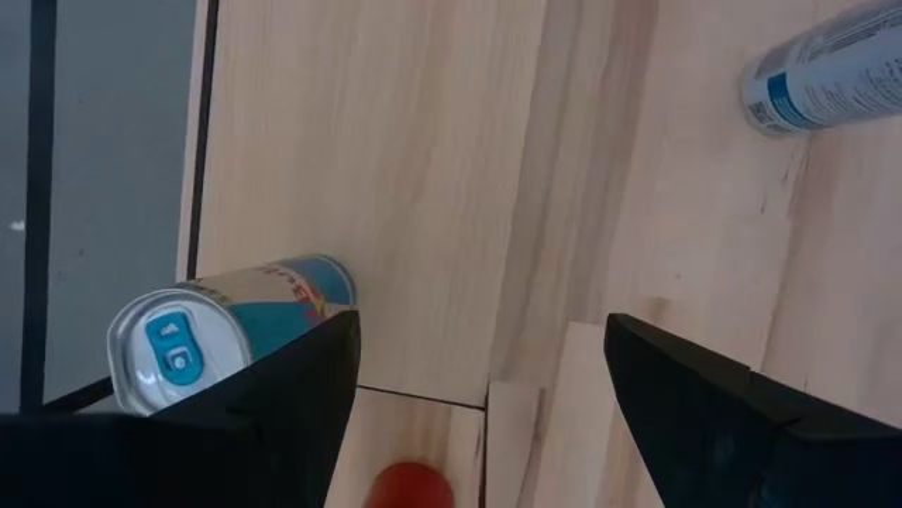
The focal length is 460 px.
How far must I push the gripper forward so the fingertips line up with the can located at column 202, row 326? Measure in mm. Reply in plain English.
Approximately 39 millimetres.

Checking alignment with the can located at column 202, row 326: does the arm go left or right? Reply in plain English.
Left, I think.

